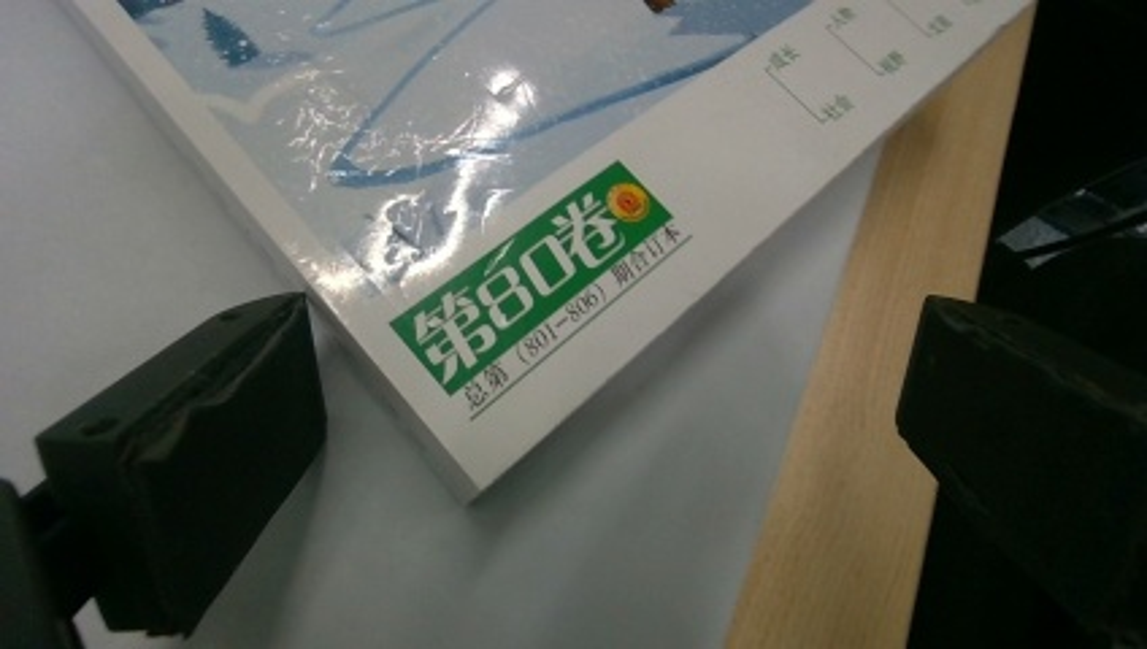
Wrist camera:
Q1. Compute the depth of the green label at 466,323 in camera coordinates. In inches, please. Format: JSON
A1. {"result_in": 4.1}

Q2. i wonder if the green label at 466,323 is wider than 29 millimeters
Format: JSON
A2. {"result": false}

